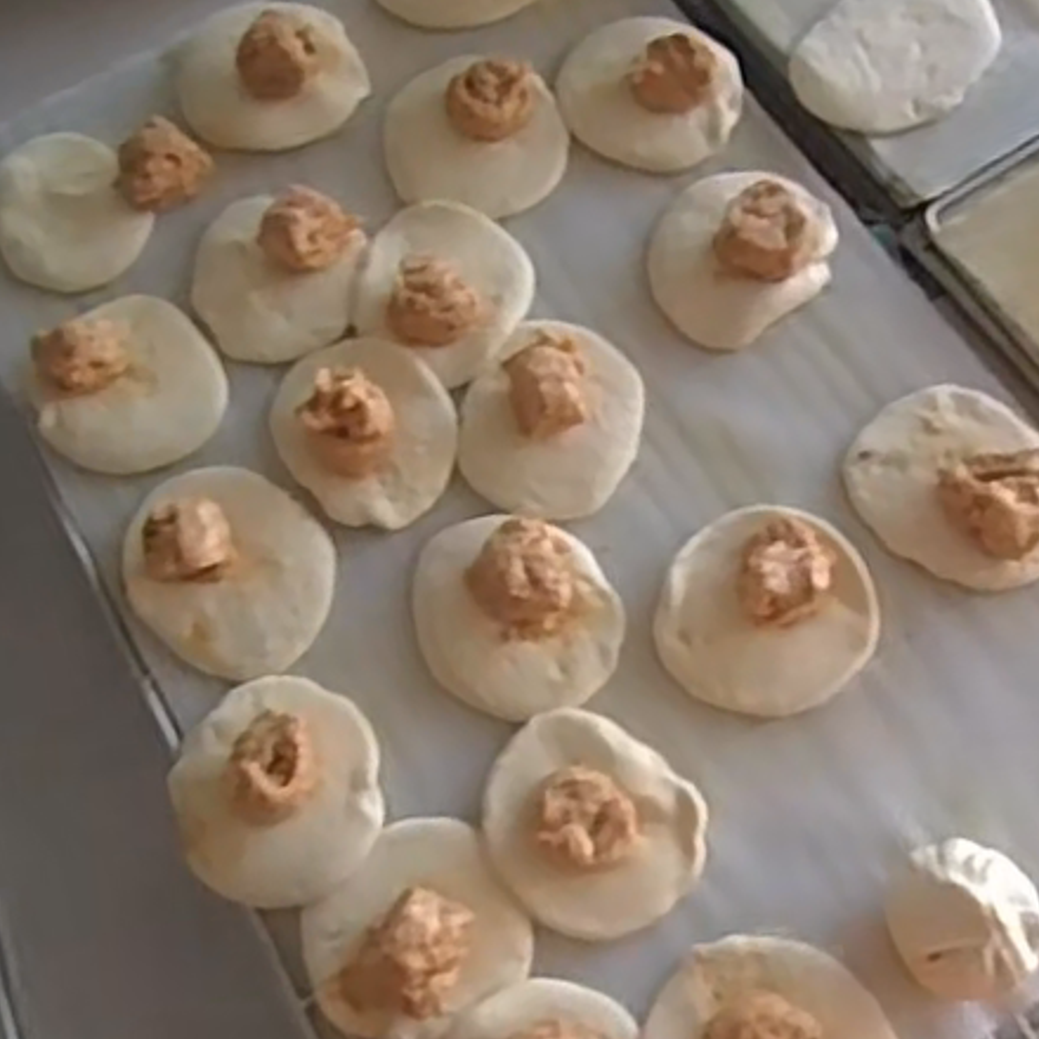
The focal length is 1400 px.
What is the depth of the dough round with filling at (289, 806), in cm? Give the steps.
Edge pixels: (276, 675), (276, 908)
True size ≈ 9.4 cm
Size in the image = 908 − 675 = 233 px
Distance = focal length × true size ÷ size in the image = 1400 × 9.4 ÷ 233 = 56.5 cm
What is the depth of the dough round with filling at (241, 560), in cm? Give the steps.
Edge pixels: (228, 465), (228, 680)
True size ≈ 9.3 cm
Size in the image = 680 − 465 = 215 px
Distance = focal length × true size ÷ size in the image = 1400 × 9.3 ÷ 215 = 60.6 cm
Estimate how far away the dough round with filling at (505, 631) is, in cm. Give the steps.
Edge pixels: (411, 614), (625, 614)
True size ≈ 9.0 cm
Size in the image = 625 − 411 = 214 px
Distance = focal length × true size ÷ size in the image = 1400 × 9.0 ÷ 214 = 58.9 cm
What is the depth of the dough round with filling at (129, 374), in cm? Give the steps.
Edge pixels: (29, 385), (228, 385)
True size ≈ 9.1 cm
Size in the image = 228 − 29 = 199 px
Distance = focal length × true size ÷ size in the image = 1400 × 9.1 ÷ 199 = 64.0 cm
